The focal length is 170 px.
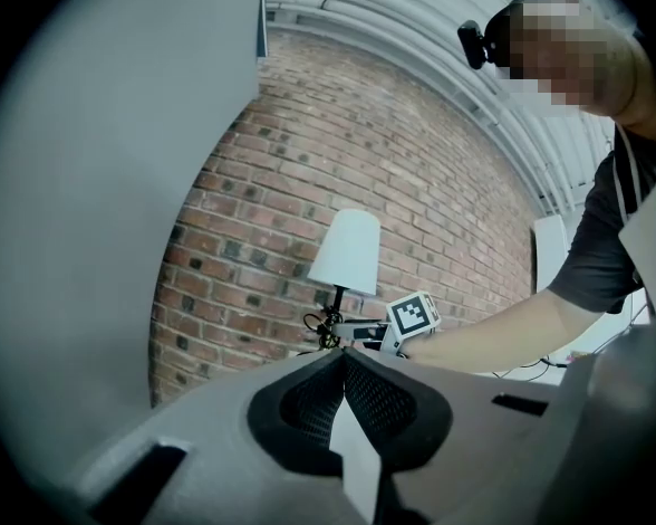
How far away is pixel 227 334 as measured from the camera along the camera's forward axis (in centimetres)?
40.6

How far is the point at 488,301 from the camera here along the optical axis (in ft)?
2.151

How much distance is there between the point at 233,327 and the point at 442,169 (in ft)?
3.419

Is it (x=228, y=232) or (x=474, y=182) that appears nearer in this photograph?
(x=228, y=232)

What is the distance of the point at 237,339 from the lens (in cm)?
41.1

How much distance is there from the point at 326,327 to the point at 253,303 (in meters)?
0.212

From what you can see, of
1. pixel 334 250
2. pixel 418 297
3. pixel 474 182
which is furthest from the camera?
pixel 474 182

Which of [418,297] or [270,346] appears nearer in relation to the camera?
[418,297]

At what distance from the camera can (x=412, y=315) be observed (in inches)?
9.97

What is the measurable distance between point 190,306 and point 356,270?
45.5 centimetres

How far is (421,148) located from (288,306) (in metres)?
0.863

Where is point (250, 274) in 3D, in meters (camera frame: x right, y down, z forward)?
(-0.210, 0.031, 0.436)

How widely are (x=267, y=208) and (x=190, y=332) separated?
1.367ft

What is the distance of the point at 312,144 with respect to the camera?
51.0 centimetres

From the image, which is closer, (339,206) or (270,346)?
(270,346)

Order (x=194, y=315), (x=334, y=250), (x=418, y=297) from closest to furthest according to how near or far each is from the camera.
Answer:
(x=418, y=297) < (x=334, y=250) < (x=194, y=315)

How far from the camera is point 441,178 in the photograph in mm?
639

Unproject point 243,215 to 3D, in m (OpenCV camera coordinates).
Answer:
(-0.238, -0.134, 0.444)

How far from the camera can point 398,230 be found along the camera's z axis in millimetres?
552

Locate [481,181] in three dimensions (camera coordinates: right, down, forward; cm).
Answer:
(91.7, -49.8, 73.9)

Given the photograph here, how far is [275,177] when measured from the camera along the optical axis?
0.473 m

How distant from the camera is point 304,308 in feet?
1.504

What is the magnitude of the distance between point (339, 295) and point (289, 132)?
56.1 centimetres
